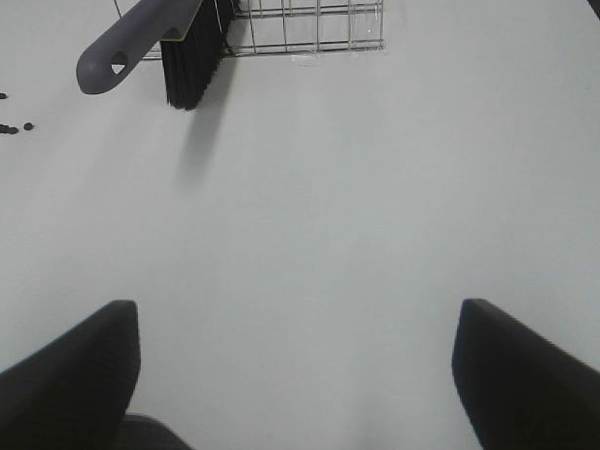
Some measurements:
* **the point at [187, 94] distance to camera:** 51cm.
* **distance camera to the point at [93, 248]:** 42cm.
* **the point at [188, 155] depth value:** 47cm.
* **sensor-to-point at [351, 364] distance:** 35cm.
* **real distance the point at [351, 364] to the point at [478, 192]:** 19cm.
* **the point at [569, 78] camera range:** 51cm.
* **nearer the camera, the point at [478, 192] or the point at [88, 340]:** The point at [88, 340].
